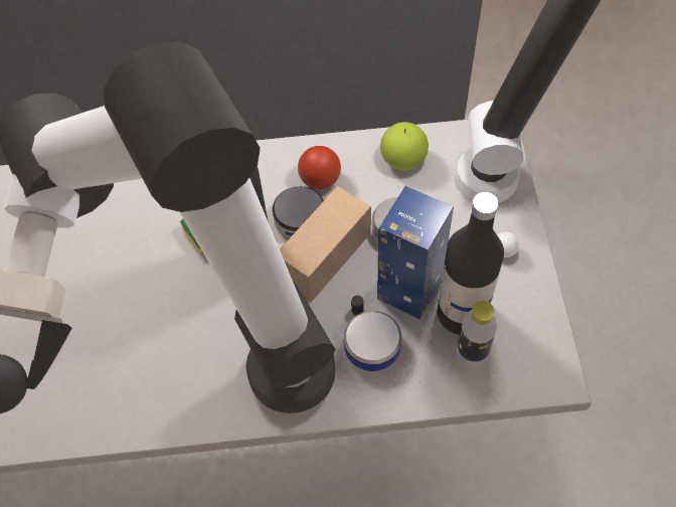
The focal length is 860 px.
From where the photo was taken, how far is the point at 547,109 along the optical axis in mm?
2322

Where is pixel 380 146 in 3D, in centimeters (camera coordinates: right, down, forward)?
(7.0, -17.6, 141.9)

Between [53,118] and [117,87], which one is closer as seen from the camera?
[117,87]

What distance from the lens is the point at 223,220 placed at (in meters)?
0.805

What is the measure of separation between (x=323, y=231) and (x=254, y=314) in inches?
12.72

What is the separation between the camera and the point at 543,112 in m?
2.317

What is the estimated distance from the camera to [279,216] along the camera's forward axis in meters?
1.364

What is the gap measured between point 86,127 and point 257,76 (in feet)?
3.497

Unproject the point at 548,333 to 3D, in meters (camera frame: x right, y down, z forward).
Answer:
(0.314, 0.119, 1.287)

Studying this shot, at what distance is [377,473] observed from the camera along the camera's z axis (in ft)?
6.040

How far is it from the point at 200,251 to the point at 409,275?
35.6cm

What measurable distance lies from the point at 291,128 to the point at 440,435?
76.9 centimetres

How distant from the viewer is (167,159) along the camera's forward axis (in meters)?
0.672

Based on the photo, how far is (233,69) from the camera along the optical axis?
1.811m

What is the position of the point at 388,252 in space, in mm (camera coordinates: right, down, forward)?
(70, -1, 1187)

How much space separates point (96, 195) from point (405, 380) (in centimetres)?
53.2

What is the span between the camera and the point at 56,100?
3.137ft

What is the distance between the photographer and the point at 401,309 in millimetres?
1308

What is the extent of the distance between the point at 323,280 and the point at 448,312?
0.651 feet
